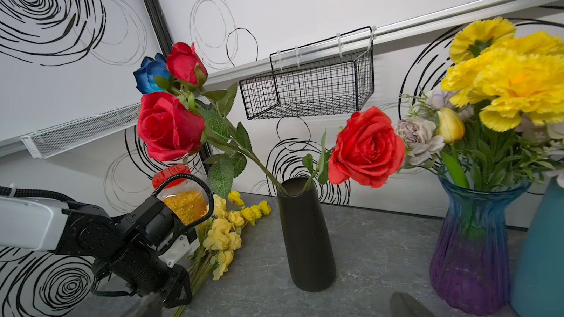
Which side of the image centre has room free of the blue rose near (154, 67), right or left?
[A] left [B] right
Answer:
B
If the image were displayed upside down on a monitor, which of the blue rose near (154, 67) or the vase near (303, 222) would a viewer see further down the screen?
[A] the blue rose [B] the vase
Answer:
A
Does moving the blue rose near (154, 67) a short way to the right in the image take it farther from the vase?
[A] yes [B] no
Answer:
B
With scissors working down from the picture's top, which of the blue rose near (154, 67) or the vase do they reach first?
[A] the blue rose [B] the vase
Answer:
A
